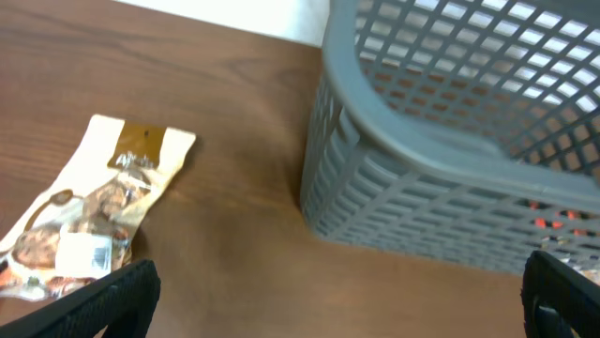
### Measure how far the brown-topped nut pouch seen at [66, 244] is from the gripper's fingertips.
11.8 inches.

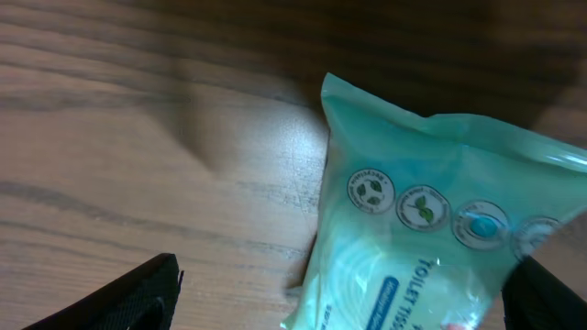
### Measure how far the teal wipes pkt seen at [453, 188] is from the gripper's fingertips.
2.1 inches.

